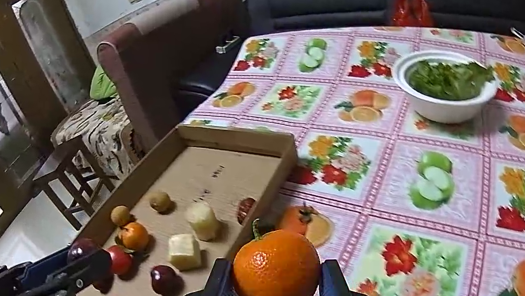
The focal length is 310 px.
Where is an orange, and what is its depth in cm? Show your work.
Position in the image: (278, 267)
Edge pixels: (234, 258), (318, 282)
Size in pixels = √((318 - 234)² + (282 - 258)²) = 87 px
True size ≈ 3.4 cm
Depth = focal length × true size / size in pixels = 310 × 3.4 / 87 = 12.1 cm
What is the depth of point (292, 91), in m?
0.508
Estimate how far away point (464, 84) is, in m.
0.323
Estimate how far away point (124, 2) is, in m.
2.111
